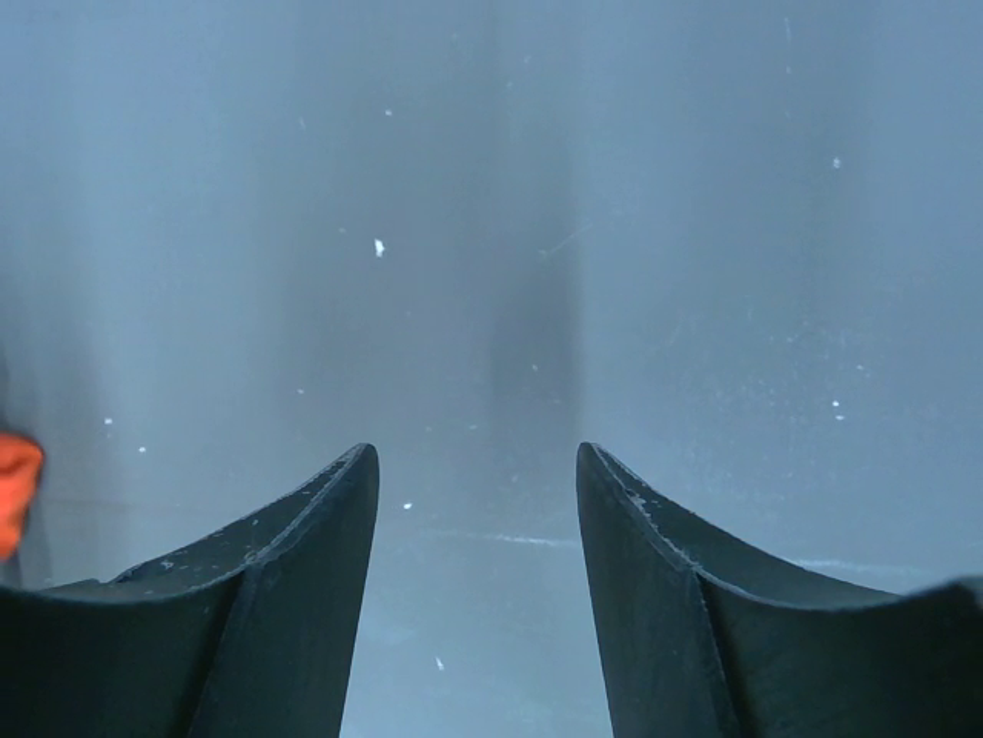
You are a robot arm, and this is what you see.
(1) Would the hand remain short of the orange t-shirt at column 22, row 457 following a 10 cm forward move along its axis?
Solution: No
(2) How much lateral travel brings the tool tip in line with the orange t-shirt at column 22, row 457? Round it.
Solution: 22 cm left
